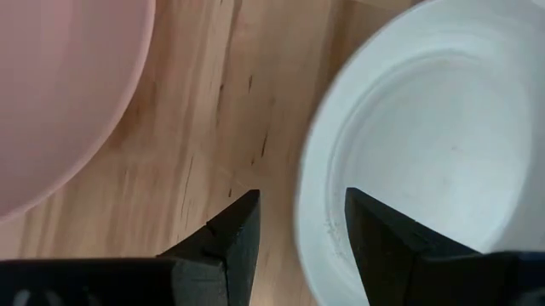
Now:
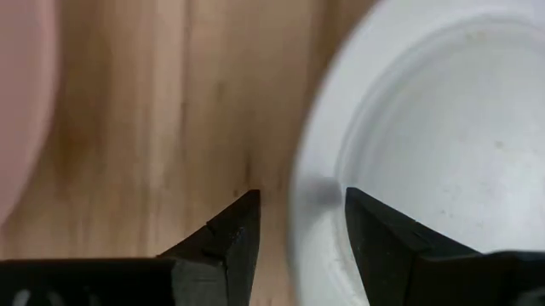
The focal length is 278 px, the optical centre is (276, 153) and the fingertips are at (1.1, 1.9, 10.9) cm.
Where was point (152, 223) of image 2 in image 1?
[182, 182]
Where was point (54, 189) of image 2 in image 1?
[112, 143]
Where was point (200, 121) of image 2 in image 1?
[232, 104]
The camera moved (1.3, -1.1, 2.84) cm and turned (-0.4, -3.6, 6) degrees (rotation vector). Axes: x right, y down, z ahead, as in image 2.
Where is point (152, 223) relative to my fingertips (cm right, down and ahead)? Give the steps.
Same point in image 1: (182, 182)
Lens distortion: small
With the camera's turn undone = (182, 182) rotated by (0.4, 3.6, -6) degrees = (204, 188)
Disparity in x = 204 - 152 = 52 px
Pixels from centre = 204 - 276 = -72 px
Depth = (focal length * move right - pixels from centre * move ahead) / disparity = (278 * 1.3 - (-72) * 2.84) / 52 = (361.4 - (-204.48)) / 52 = 565.88 / 52 = 10.9 cm
Right of the camera = (x - centre x) * depth / focal length = (152 - 276) * 10.9 / 278 = -4.9 cm
Down from the camera = (y - centre y) * depth / focal length = (223 - 153) * 10.9 / 278 = 2.7 cm
From the fingertips = (right, down, depth) - fingertips = (-4.9, 2.7, 10.9) - (1.1, 1.9, 10.9) = (-6.0, 0.8, 0.0) cm
Would the fingertips close on that exact spot? no
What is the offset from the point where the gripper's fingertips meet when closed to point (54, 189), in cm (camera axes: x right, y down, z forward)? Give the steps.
Same point in image 1: (112, 143)
Lens distortion: small
With the camera's turn undone = (112, 143) rotated by (0.4, 3.6, -6) degrees = (134, 157)
Disparity in x = 134 - 54 = 80 px
Pixels from centre = 134 - 276 = -142 px
Depth = (focal length * move right - pixels from centre * move ahead) / disparity = (278 * 1.3 - (-142) * 2.84) / 80 = (361.4 - (-403.28)) / 80 = 764.68 / 80 = 9.6 cm
Right of the camera = (x - centre x) * depth / focal length = (54 - 276) * 9.6 / 278 = -7.7 cm
Down from the camera = (y - centre y) * depth / focal length = (189 - 153) * 9.6 / 278 = 1.2 cm
From the fingertips = (right, down, depth) - fingertips = (-7.7, 1.2, 9.6) - (1.1, 1.9, 10.9) = (-8.8, -0.7, -1.3) cm
Would the fingertips close on that exact spot? no
